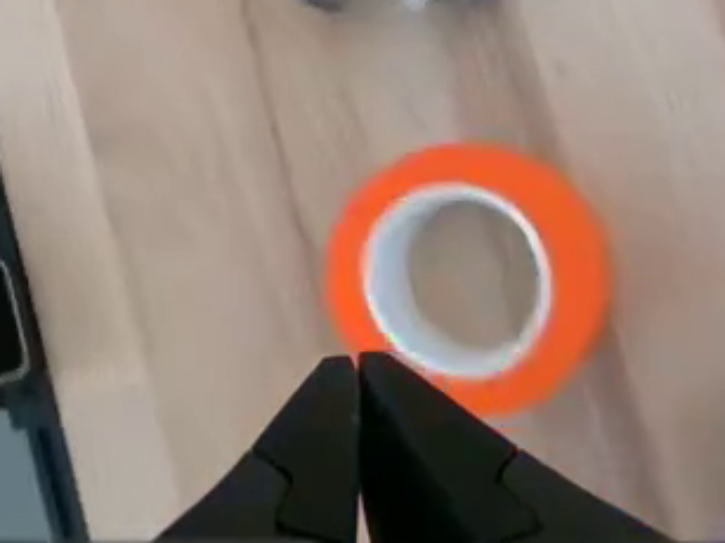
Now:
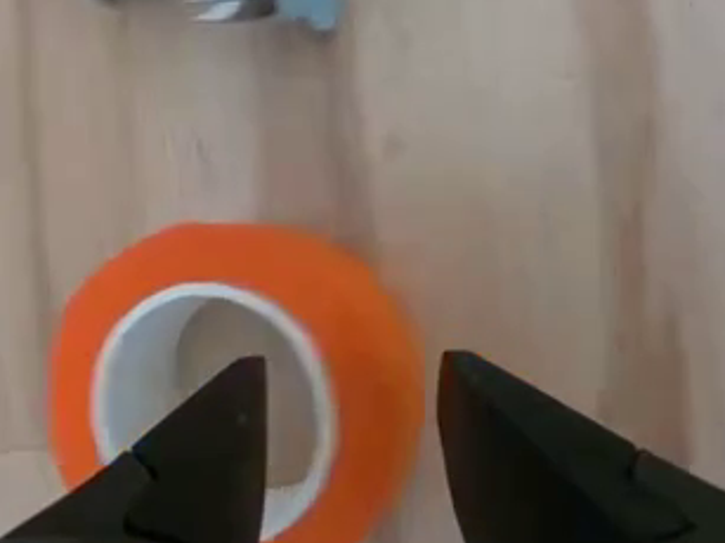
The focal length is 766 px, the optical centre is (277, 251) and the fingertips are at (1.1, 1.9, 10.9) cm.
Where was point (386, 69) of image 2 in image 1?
[543, 14]
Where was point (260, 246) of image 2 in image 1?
[472, 157]
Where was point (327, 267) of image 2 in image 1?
[527, 164]
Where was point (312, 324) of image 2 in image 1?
[527, 203]
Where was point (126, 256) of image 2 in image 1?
[371, 181]
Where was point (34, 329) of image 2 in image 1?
[302, 265]
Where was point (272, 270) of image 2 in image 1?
[485, 172]
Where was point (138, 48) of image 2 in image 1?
[349, 38]
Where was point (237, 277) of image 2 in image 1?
[461, 180]
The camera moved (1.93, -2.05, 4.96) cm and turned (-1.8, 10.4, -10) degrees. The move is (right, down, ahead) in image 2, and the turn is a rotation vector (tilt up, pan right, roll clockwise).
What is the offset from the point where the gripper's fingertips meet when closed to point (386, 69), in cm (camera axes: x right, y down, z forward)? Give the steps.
In image 1: (543, 14)
Lens distortion: small
With the camera's turn undone = (543, 14) rotated by (1.8, -10.4, 10) degrees = (434, 36)
Shift in x = 434 - 386 = 48 px
Pixels from centre = 434 - 277 = 157 px
Depth = (focal length × move right - pixels from centre × move ahead) / shift = (766 × 1.93 - 157 × 4.96) / 48 = (1478.38 - 778.72) / 48 = 699.66 / 48 = 14.6 cm
Right of the camera = (x - centre x) × depth / focal length = (386 - 277) × 14.6 / 766 = 2.1 cm
Down from the camera = (y - centre y) × depth / focal length = (69 - 251) × 14.6 / 766 = -3.5 cm
From the fingertips = (right, down, depth) - fingertips = (2.1, -3.5, 14.6) - (1.1, 1.9, 10.9) = (1.0, -5.4, 3.7) cm
If I closed now, would that point be between the fingertips? no
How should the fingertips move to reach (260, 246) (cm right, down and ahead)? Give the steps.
In image 1: (472, 157)
Lens distortion: small
With the camera's turn undone = (472, 157) rotated by (1.8, -10.4, 10) degrees = (345, 158)
Shift in y = 158 - 246 = -88 px
Pixels from centre = 158 - 251 = -93 px
Depth = (focal length × move down - pixels from centre × move ahead) / shift = (766 × (-2.05) - (-93) × 4.96) / (-88) = (-1570.3 - (-461.28)) / (-88) = -1109.02 / (-88) = 12.6 cm
Right of the camera = (x - centre x) × depth / focal length = (260 - 277) × 12.6 / 766 = -0.3 cm
Down from the camera = (y - centre y) × depth / focal length = (246 - 251) × 12.6 / 766 = -0.1 cm
From the fingertips = (right, down, depth) - fingertips = (-0.3, -0.1, 12.6) - (1.1, 1.9, 10.9) = (-1.4, -2.0, 1.7) cm
If I closed now, would that point be between the fingertips? no
